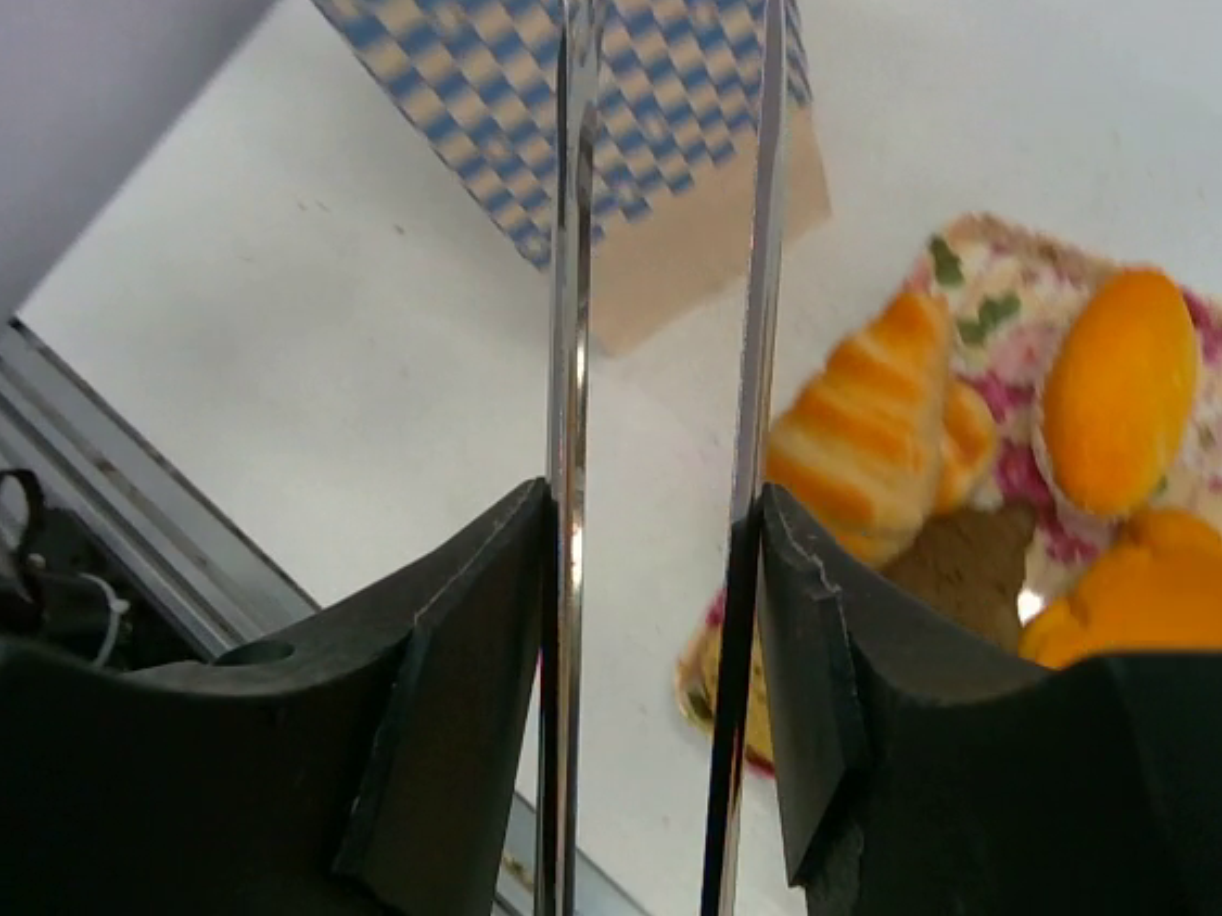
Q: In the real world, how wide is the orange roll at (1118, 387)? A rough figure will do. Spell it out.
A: Six centimetres
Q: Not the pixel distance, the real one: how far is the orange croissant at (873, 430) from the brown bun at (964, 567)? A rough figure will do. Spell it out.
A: Seven centimetres
